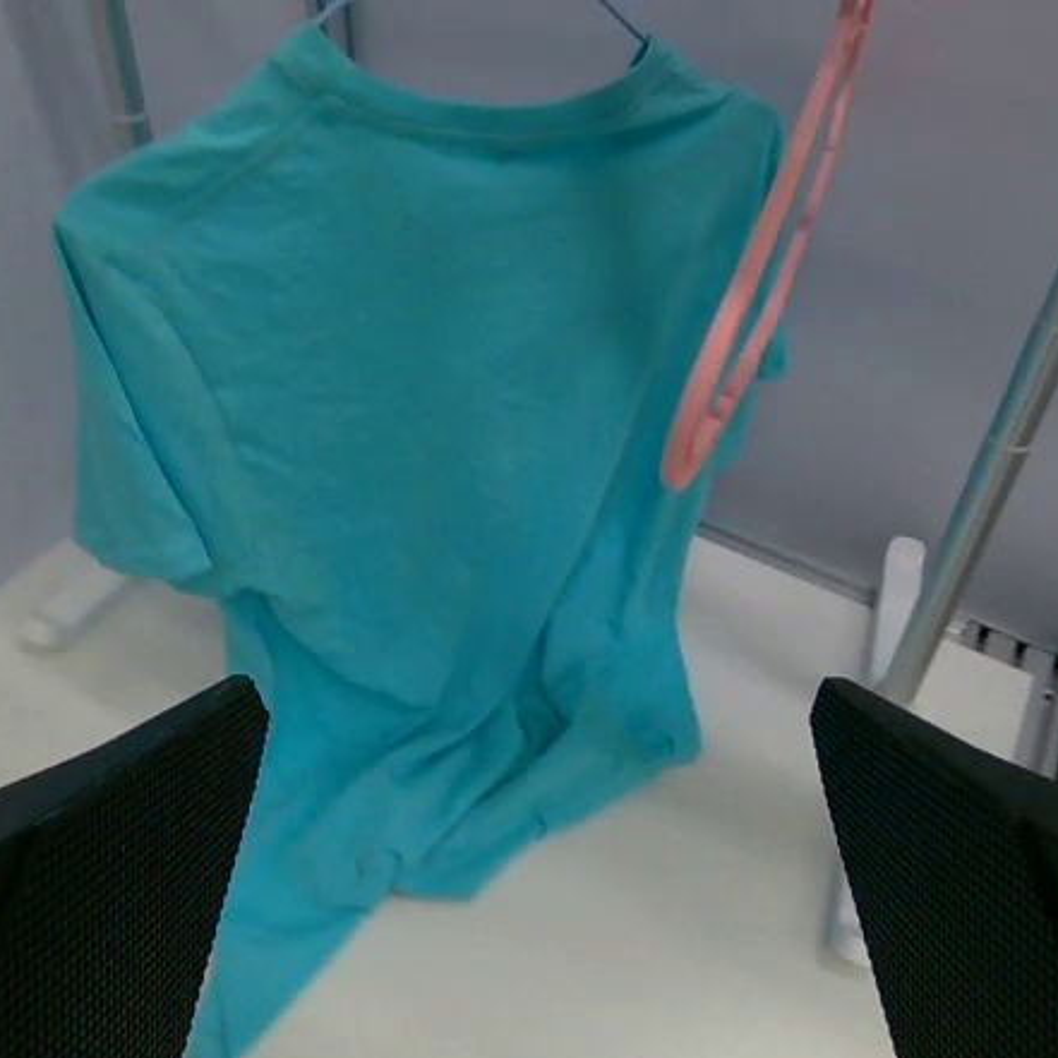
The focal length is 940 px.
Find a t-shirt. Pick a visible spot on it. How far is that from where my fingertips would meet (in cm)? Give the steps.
Where the fingertips would meet: pixel (538, 706), depth ≈ 14.9 cm
T-shirt: pixel (389, 325), depth ≈ 48.8 cm
Forward = object depth − fingertip depth = 48.8 − 14.9 = 33.9 cm
Right of the fingertips ≈ -8.2 cm
Down from the fingertips ≈ -15.5 cm
Total distance = √(forward² + right² + down²) = √(33.9² + (-8.2)² + (-15.5)²) = 38.2 cm
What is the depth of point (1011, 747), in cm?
65.6
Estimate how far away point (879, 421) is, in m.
0.731
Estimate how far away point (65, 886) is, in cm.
9.0
